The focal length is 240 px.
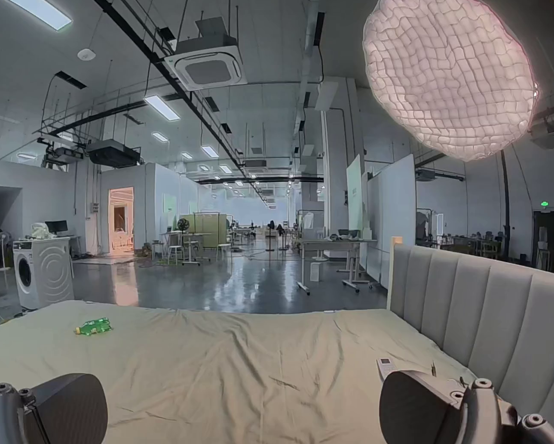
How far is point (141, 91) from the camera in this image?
5.307 m

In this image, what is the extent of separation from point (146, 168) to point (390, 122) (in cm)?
786.4

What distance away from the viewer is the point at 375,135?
730.4cm

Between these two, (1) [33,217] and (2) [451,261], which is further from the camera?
(1) [33,217]

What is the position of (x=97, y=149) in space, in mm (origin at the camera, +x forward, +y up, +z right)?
(5529, 2296, -4975)

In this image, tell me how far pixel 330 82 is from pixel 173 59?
2.696 m

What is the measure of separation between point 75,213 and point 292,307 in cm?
740.7

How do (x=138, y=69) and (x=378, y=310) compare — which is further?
(x=138, y=69)

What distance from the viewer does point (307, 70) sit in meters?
4.686

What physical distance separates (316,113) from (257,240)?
427.8cm

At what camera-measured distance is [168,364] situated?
624 millimetres

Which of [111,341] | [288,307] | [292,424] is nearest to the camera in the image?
[292,424]

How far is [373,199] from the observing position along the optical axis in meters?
4.073

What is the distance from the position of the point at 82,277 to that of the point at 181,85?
4525mm

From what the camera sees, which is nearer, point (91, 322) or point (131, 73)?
point (91, 322)

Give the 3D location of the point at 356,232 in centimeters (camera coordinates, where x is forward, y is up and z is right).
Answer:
(385.4, -14.5, 128.4)

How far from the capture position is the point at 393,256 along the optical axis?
46.42 inches

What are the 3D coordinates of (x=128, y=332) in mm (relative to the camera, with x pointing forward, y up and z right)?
(813, -451, -617)

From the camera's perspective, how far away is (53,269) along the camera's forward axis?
1.952m

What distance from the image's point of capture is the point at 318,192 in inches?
296.77

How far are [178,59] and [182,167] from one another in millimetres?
5205

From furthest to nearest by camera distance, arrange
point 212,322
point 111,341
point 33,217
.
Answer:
1. point 33,217
2. point 212,322
3. point 111,341

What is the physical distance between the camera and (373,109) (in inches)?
272.57
